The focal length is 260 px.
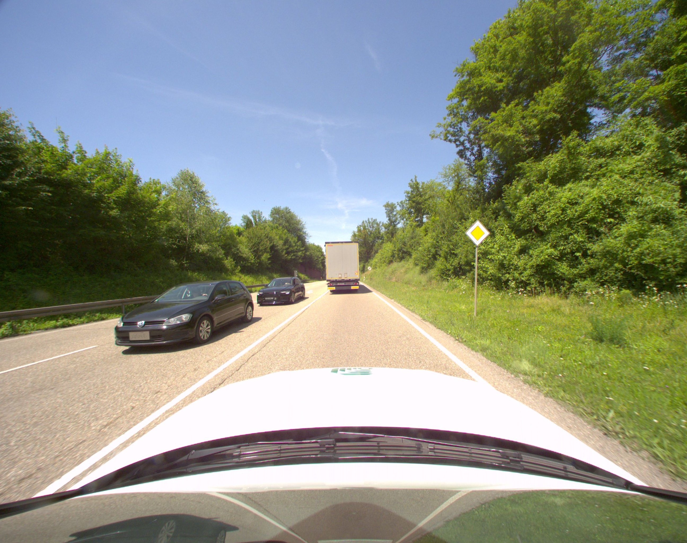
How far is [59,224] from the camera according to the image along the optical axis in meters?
12.6

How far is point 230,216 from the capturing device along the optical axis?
1363 inches

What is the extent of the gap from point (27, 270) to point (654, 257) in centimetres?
2319

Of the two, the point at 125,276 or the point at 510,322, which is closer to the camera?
the point at 510,322

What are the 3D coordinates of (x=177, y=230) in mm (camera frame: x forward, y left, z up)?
(22228, 14782, 3376)

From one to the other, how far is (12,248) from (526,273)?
23.0 m

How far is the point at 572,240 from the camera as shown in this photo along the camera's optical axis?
8946 millimetres

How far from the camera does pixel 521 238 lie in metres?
11.7

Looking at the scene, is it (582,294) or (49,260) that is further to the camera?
(49,260)

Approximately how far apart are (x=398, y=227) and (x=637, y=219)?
6323cm

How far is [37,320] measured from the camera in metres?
9.95

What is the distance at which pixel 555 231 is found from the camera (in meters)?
9.16

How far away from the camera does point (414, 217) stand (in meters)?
39.3

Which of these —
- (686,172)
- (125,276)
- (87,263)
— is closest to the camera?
(686,172)

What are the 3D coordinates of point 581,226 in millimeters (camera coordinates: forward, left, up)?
(8666, -7878, 1433)

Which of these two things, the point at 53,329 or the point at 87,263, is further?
the point at 87,263

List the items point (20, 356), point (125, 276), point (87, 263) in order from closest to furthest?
point (20, 356)
point (87, 263)
point (125, 276)

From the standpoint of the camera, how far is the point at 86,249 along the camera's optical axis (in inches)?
554

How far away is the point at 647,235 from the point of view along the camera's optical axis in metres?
6.81

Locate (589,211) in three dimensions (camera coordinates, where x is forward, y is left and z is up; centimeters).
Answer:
(833, -780, 185)

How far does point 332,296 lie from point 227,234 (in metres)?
24.8

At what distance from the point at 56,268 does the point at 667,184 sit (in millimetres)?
24673

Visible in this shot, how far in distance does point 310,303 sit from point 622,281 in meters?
11.7
